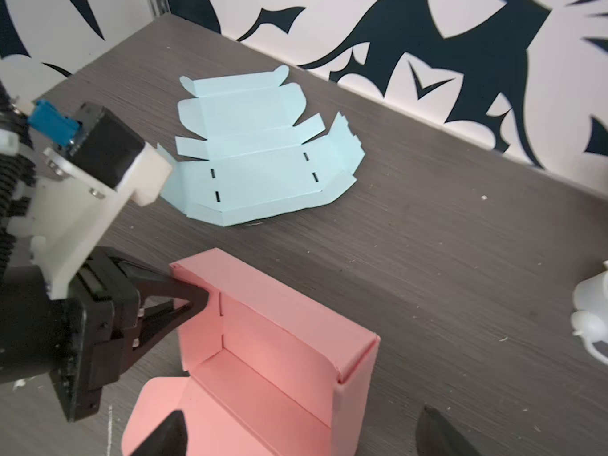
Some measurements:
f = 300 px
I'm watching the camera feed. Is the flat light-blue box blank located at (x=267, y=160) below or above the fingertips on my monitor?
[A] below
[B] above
B
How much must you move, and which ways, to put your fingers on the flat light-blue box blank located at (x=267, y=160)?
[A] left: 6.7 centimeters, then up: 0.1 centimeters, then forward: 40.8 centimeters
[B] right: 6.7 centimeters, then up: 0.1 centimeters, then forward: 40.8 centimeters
A
